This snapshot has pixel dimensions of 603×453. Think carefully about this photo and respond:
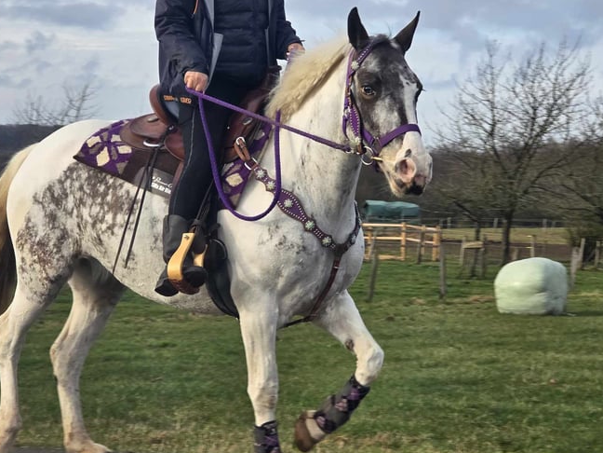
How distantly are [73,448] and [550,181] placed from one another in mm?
35376

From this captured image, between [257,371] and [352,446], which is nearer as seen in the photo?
[257,371]

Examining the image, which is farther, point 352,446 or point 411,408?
point 411,408

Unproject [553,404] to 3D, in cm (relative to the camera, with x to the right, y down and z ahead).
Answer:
(242, 171, 857)

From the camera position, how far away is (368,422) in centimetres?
753

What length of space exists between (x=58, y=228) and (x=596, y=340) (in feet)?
34.3

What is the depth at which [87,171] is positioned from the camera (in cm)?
593

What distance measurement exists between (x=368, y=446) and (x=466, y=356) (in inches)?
246

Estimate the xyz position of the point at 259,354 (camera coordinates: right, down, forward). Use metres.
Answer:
(-0.23, 0.70, 4.84)

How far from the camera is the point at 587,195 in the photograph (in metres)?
38.3

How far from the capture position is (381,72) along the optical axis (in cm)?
451

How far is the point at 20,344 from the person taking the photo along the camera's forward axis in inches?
238

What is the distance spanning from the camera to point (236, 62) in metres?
5.24

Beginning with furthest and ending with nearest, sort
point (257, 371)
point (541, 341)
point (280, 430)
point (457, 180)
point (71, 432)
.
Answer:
point (457, 180) → point (541, 341) → point (280, 430) → point (71, 432) → point (257, 371)

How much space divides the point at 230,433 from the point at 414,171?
11.9 ft

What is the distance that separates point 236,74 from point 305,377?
5.84 metres

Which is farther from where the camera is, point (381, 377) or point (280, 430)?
point (381, 377)

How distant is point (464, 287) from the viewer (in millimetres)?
25328

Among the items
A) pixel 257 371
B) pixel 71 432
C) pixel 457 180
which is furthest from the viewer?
pixel 457 180

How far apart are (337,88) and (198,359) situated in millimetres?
7735

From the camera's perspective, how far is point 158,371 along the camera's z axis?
11.0 meters

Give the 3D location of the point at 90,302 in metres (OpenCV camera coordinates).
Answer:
(-1.48, 0.53, 6.26)

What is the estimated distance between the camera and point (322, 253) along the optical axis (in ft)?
15.9
